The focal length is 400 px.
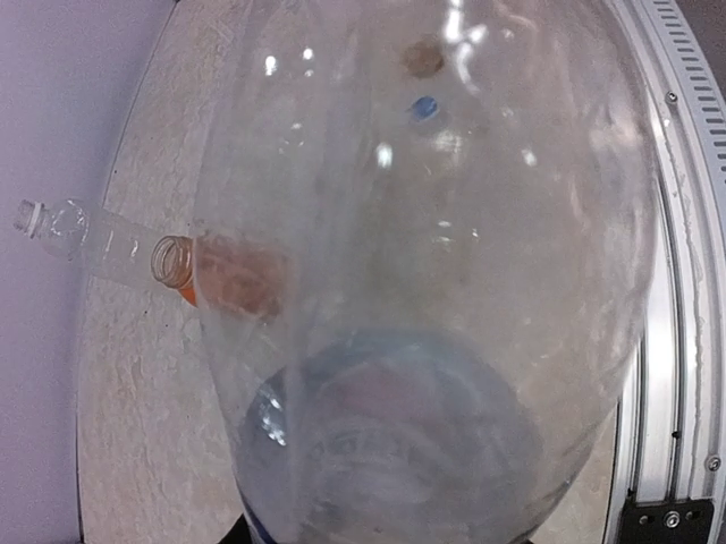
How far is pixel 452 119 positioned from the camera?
0.306m

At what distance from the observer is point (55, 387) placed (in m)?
0.507

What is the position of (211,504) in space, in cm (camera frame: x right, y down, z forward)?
(-15.8, 24.0, 34.6)

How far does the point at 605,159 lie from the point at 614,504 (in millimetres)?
252

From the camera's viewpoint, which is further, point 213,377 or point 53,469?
point 53,469

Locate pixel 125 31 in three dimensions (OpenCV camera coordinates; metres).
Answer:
(-0.496, -0.501, 0.622)

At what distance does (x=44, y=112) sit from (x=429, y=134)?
0.646 metres

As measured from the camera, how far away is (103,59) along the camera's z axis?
588mm

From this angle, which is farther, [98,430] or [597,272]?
[98,430]

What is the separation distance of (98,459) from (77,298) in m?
0.274

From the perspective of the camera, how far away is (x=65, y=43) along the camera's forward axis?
0.505 meters

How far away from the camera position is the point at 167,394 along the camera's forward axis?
40.5 centimetres

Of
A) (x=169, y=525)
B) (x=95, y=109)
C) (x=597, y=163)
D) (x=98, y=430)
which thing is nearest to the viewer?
(x=597, y=163)

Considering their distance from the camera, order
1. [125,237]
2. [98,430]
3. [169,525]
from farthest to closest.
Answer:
[98,430]
[169,525]
[125,237]

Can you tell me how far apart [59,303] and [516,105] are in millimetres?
703

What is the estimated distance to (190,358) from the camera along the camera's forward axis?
1.306 ft

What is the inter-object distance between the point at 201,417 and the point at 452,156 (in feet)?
1.137

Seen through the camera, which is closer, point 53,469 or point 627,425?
point 627,425

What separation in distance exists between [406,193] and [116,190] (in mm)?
525

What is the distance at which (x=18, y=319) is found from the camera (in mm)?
461

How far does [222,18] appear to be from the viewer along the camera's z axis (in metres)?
0.560

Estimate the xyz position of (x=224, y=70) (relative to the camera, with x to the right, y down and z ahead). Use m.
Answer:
(-0.202, -0.290, 0.503)

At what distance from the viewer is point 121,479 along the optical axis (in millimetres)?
422
